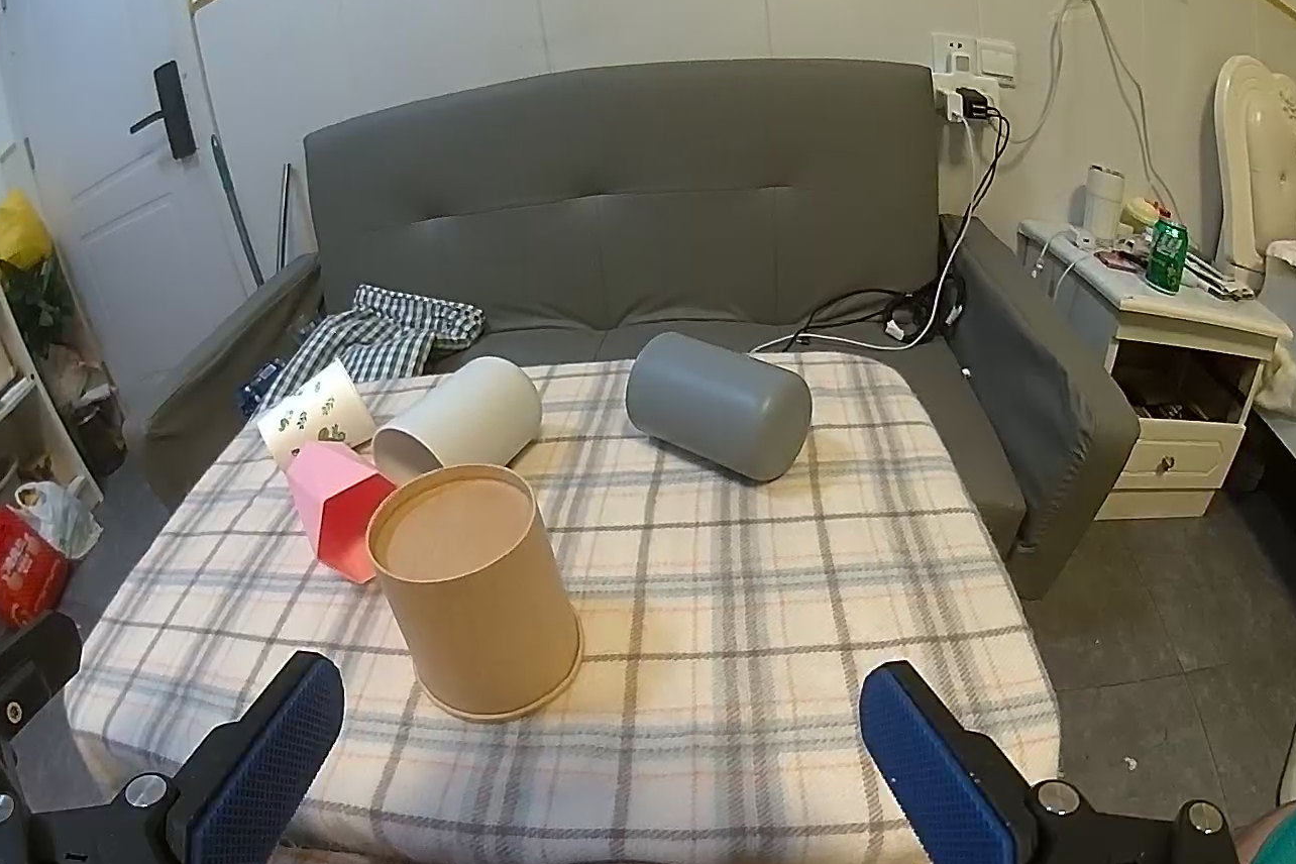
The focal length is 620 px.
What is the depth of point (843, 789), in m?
0.213
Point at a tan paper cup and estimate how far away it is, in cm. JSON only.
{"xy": [461, 551], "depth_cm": 23.8}
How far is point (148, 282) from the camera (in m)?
1.328
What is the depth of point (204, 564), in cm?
37.0
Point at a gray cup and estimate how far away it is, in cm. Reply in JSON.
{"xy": [736, 410], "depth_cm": 34.6}
